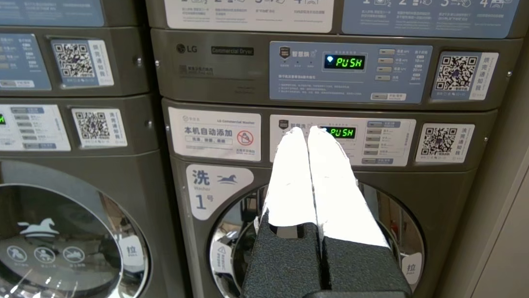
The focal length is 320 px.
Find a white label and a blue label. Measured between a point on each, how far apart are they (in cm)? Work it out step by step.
White label: at (282, 3), depth ≈ 51.7 cm
Blue label: at (442, 6), depth ≈ 51.0 cm
Difference across the image ≈ 25.9 cm
Depth difference = 51.7 - 51.0 = 0.7 cm
Straight-line distance = √(difference across the image² + depth difference²) = √(25.9² + 0.7²) = 25.9 cm
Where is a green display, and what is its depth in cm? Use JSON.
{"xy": [345, 134], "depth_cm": 62.0}
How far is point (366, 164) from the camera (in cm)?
65.1
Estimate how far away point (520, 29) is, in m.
0.54
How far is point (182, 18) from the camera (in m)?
0.54
